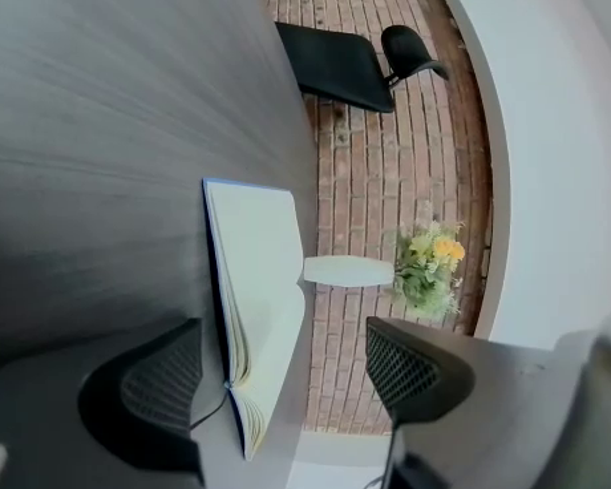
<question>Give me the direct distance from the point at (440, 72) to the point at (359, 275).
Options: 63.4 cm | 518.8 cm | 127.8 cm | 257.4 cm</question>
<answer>63.4 cm</answer>
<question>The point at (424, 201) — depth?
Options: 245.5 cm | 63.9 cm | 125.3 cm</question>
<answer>63.9 cm</answer>
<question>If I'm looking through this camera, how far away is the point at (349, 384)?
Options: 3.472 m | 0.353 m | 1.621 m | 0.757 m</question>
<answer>0.757 m</answer>
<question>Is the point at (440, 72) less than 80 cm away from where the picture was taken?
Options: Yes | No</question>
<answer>Yes</answer>
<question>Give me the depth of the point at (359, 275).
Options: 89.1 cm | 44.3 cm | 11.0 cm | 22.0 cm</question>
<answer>44.3 cm</answer>
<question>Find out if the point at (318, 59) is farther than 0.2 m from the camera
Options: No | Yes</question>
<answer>Yes</answer>
